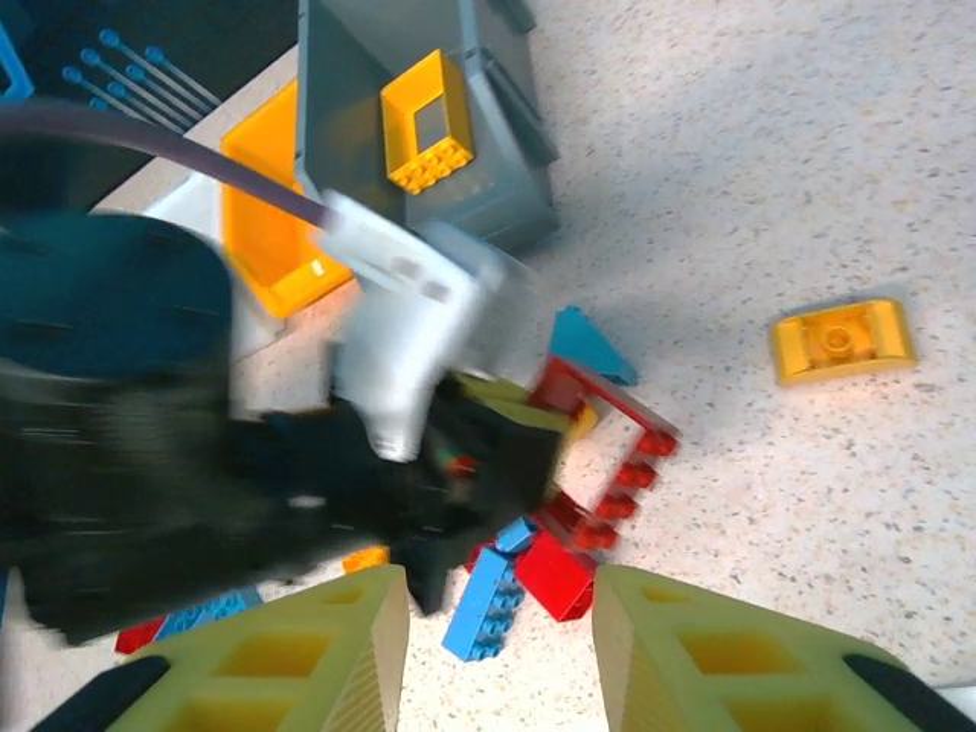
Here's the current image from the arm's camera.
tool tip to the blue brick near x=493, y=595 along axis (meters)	0.182
